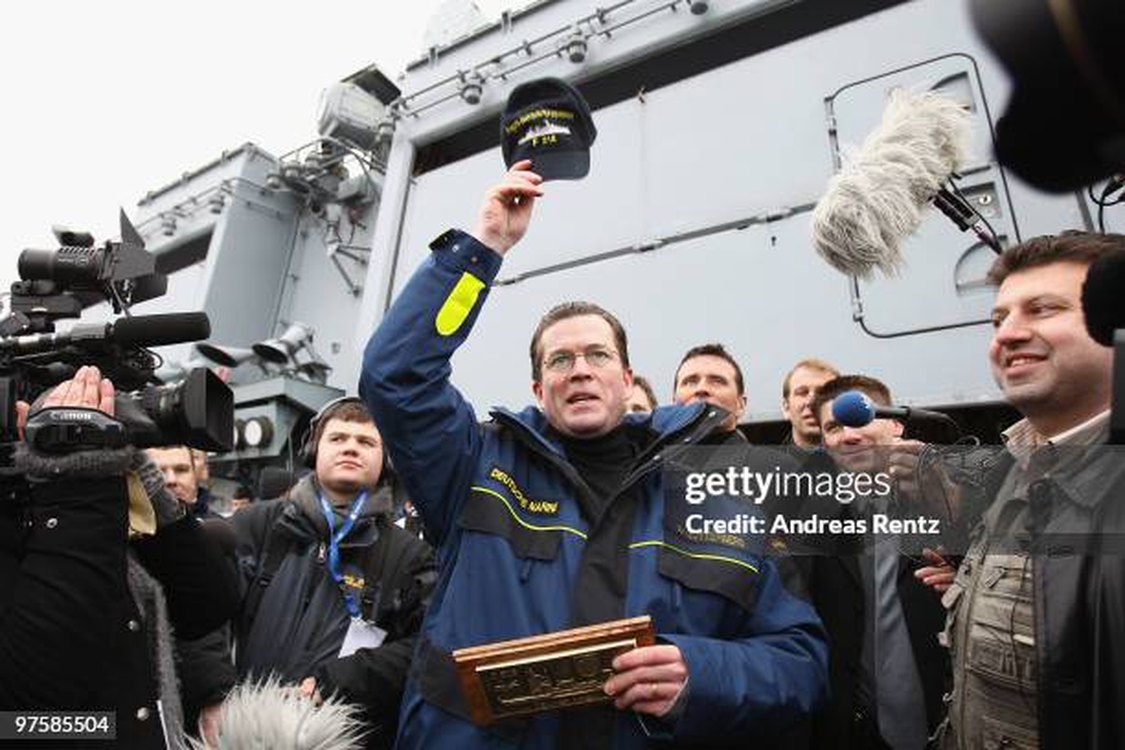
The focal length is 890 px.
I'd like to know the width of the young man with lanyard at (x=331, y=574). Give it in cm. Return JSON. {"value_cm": 44.2}
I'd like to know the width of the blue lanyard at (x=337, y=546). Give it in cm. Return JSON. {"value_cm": 2.1}
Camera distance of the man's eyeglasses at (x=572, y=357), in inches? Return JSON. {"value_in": 71.4}
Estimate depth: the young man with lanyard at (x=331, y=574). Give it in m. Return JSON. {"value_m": 2.039}
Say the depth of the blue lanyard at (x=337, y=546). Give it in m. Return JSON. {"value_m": 2.062}
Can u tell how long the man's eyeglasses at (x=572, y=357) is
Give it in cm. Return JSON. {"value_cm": 15.1}
